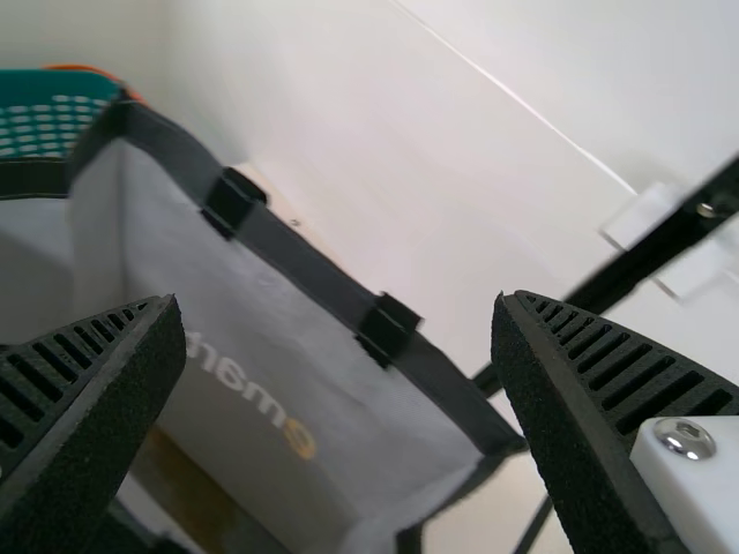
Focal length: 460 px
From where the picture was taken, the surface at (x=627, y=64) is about 42 cm away.
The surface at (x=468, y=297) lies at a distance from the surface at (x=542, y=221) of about 16 cm.
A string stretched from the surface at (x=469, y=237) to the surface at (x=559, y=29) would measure 26 cm.
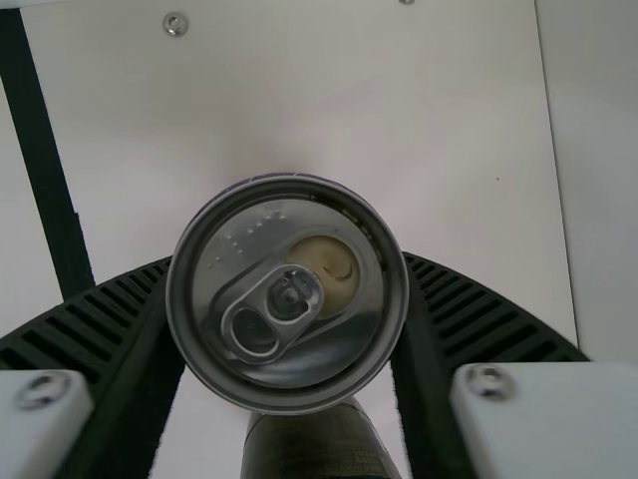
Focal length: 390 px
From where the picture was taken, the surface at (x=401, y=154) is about 24 cm away.
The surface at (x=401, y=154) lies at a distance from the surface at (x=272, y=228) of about 17 cm.
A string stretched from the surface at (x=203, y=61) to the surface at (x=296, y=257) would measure 18 cm.
